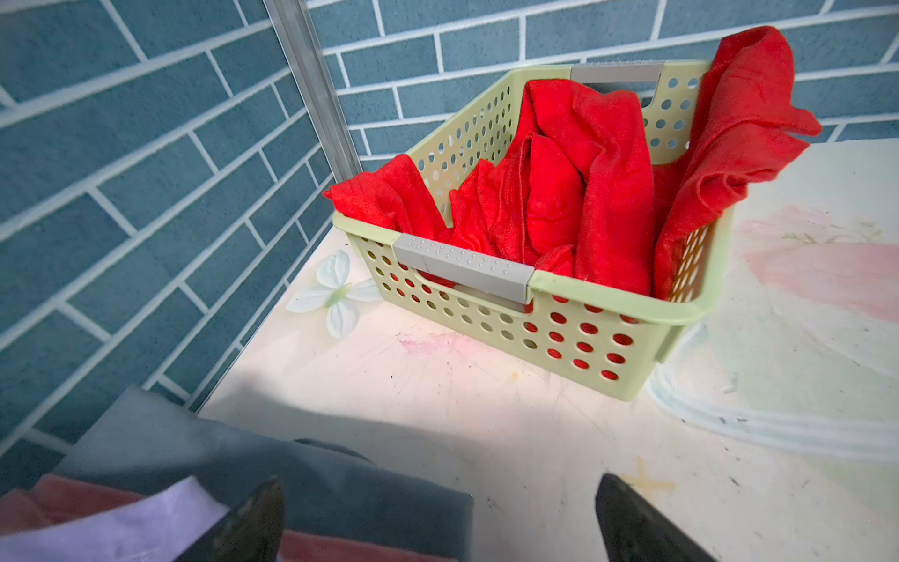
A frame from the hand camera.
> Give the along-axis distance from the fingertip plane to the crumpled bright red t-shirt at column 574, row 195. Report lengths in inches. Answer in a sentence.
Moving straight along its axis, the tool tip reaches the level of the crumpled bright red t-shirt at column 574, row 195 after 7.1 in.
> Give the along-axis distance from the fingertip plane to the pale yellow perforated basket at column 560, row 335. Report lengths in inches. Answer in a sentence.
Moving straight along its axis, the tool tip reaches the level of the pale yellow perforated basket at column 560, row 335 after 3.3 in.
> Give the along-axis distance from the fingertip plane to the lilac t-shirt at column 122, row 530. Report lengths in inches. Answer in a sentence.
Moving straight along its axis, the tool tip reaches the level of the lilac t-shirt at column 122, row 530 after 0.3 in.
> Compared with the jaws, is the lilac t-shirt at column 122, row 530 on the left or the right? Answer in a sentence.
The side of the gripper that the lilac t-shirt at column 122, row 530 is on is the left.
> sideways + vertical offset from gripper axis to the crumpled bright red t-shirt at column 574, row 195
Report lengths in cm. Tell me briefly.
The gripper should go 10.3 cm right and 4.8 cm up.
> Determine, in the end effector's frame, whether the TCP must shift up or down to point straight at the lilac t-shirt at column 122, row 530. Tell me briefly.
The gripper should go down.
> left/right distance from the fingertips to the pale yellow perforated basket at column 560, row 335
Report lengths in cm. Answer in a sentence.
The side offset from the fingertips to the pale yellow perforated basket at column 560, row 335 works out to 6.7 cm right.
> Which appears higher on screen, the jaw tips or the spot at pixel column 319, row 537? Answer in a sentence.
The jaw tips are higher in the photo.
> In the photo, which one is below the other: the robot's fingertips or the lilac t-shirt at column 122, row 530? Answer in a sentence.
In the photo, the lilac t-shirt at column 122, row 530 is below the robot's fingertips.
